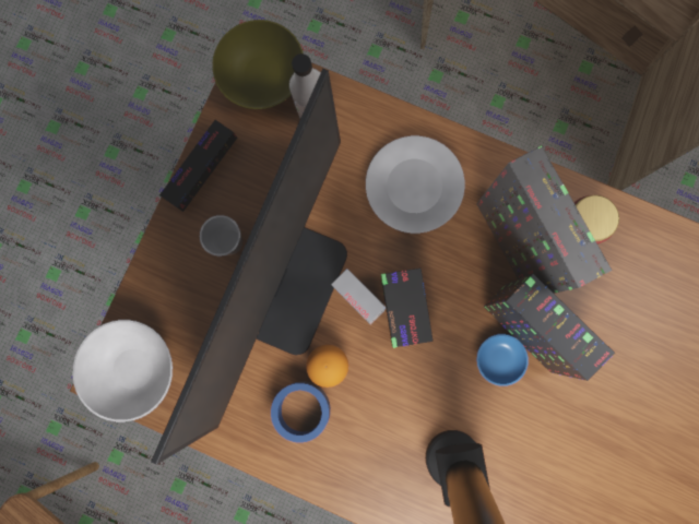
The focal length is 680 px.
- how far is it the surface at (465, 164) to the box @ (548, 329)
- 0.38 meters
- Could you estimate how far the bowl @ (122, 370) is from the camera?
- 1.23 meters
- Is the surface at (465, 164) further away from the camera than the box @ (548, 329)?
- yep
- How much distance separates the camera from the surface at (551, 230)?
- 0.93 meters
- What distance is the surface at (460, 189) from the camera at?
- 1.23 meters
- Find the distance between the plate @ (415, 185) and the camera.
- 1.25 meters
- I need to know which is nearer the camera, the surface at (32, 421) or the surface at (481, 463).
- the surface at (481, 463)
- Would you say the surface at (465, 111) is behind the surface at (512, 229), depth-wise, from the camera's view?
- yep
